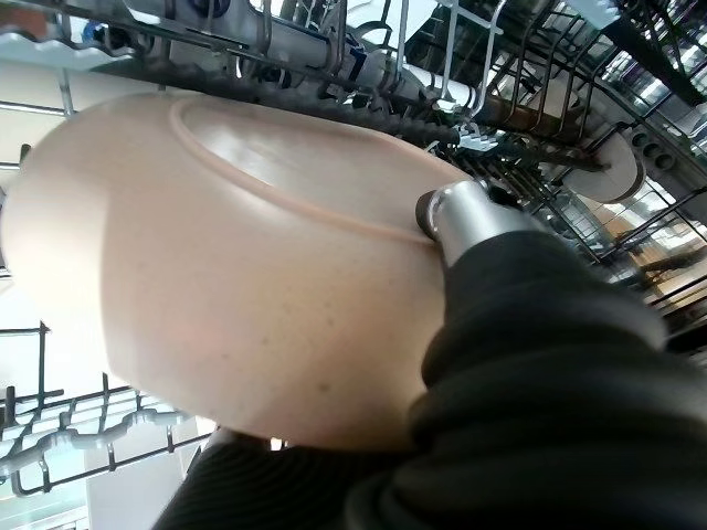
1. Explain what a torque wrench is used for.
A torque wrench is used to tighten a bolt or nut to a specific torque.
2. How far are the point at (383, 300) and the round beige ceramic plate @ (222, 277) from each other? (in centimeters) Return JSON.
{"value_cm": 3.8}
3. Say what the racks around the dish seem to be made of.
Coated metal wire
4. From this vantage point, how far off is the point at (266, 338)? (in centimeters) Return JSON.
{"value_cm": 7.6}
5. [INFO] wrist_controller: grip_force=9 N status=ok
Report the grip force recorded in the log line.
The recorded grip force is 9 N.
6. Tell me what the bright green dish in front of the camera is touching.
The dish is pinkish-beige rather than bright green, and it is touching the gripper's silvery tip.
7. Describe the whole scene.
A black gripper with a silvery tip is against a smooth pinkish-beige dish that fills much of the view. Around it are dark and grey wire racks that look like the inside of a dishwasher. Another round, pale disc stands in the rack on the right.
